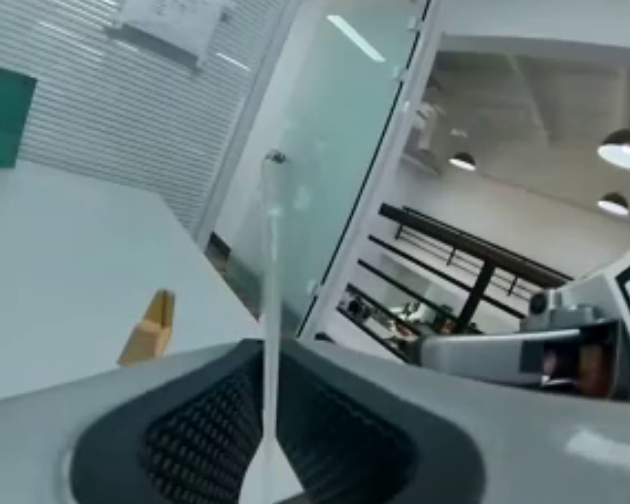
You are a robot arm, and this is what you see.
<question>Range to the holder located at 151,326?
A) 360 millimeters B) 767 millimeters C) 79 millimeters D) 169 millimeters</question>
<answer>A) 360 millimeters</answer>
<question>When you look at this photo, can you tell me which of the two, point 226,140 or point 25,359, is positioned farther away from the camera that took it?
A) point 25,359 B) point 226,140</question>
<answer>B) point 226,140</answer>
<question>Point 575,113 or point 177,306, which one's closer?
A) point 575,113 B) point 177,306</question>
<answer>B) point 177,306</answer>
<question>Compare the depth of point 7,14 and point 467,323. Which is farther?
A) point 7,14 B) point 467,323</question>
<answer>B) point 467,323</answer>
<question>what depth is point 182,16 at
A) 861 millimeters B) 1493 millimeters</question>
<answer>A) 861 millimeters</answer>
